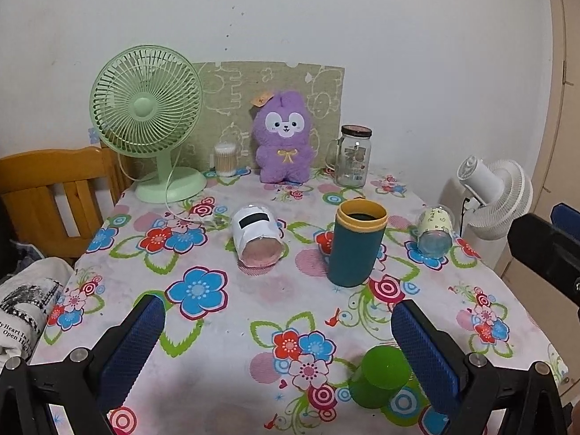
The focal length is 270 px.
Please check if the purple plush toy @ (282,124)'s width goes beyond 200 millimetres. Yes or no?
No
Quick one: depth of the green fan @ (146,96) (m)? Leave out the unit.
0.399
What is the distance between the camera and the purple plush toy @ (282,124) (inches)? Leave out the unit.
23.7
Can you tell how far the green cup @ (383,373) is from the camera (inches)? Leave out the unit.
7.9
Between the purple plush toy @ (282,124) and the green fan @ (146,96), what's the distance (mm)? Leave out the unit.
313
